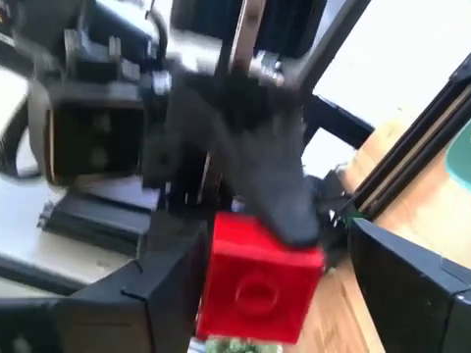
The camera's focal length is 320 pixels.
how far is the red block at (263, 275) off the gripper centerline, left or right, in metres?
0.007 to the left
